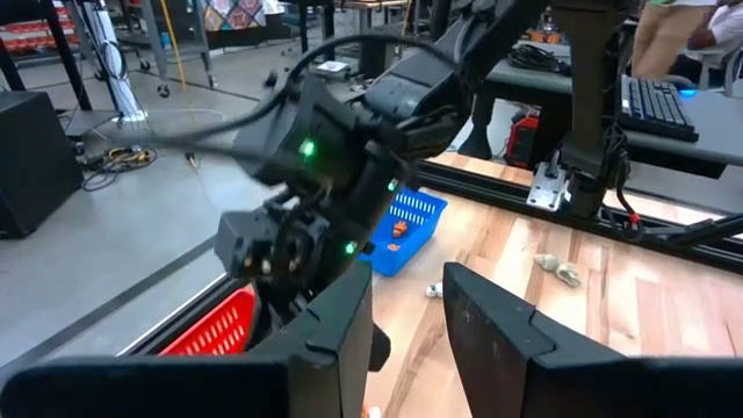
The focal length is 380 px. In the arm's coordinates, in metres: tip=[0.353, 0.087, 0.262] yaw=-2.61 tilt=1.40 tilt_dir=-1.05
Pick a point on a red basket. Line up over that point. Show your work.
Red basket: pixel (217, 336)
Where the gripper would land: below the picture
Gap right in the picture ≈ -0.155 m
Gap up in the picture ≈ 0.176 m
Picture right, in the arm's axes = (cos(yaw), sin(yaw)) = (cos(-2.61), sin(-2.61)) = (-0.862, -0.507)
Picture up, in the arm's axes = (-sin(yaw), cos(yaw)) = (0.507, -0.862)
Move = gap right × picture right + gap up × picture up = -0.155 × (-0.862, -0.507) + 0.176 × (0.507, -0.862) = (0.223, -0.073) m
Target = tip + move = (0.353, 0.087) + (0.223, -0.073) = (0.576, 0.014) m
Length of the move = √(0.223² + (-0.073)²) = 0.235 m
Lined up before moving (within 0.02 m)? 0.235 ≥ 0.02, so no
